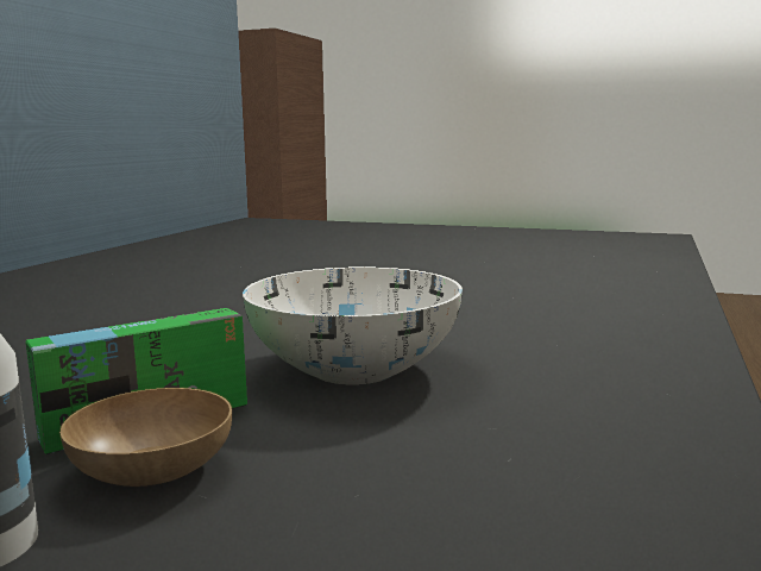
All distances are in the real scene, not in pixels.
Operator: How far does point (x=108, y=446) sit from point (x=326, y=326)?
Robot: About 15 centimetres.
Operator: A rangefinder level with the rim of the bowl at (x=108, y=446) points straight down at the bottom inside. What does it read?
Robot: About 3 centimetres.
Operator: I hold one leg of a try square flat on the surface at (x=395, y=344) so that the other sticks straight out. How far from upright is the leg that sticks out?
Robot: About 65°.
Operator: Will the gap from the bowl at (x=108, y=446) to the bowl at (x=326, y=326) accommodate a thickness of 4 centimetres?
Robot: Yes.
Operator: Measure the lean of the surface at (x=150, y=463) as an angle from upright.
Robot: About 10°.
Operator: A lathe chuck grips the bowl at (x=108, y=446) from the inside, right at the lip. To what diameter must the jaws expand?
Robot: About 9 centimetres.
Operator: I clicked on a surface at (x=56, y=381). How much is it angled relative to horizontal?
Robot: About 90°.
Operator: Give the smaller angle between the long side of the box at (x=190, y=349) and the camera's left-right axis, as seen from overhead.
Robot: About 35°.
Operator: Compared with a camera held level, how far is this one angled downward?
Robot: About 13°.
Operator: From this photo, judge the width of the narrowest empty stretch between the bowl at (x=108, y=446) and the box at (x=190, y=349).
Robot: About 1 centimetre.
